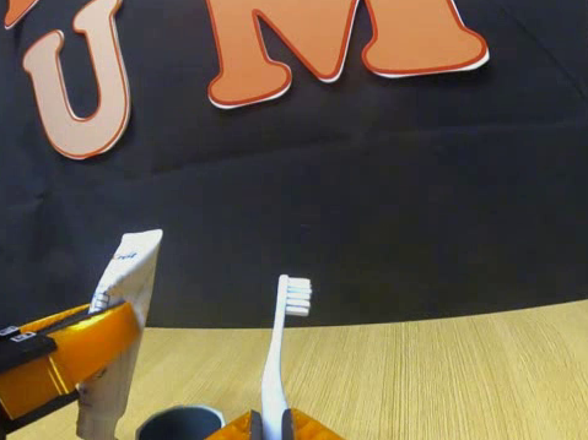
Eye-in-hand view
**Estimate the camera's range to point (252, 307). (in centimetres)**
62.6

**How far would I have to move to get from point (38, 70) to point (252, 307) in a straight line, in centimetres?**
68.0

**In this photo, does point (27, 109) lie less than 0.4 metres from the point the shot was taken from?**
no

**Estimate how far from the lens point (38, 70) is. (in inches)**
24.4

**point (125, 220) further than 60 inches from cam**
no

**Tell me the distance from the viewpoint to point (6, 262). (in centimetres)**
76.9

